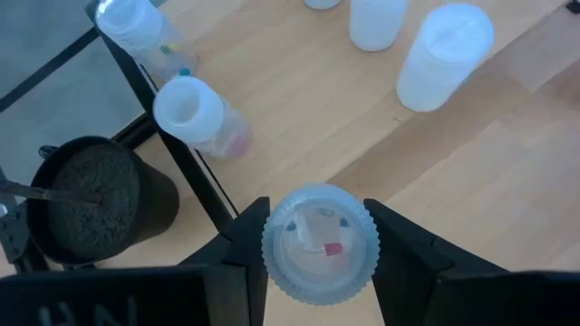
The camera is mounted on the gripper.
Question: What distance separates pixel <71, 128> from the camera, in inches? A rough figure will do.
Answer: about 54 inches

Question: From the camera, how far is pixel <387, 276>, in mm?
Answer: about 88 millimetres

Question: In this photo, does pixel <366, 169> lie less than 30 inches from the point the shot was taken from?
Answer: yes

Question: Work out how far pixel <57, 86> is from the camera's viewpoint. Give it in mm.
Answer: about 1447 millimetres

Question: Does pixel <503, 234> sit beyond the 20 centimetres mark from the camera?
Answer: yes

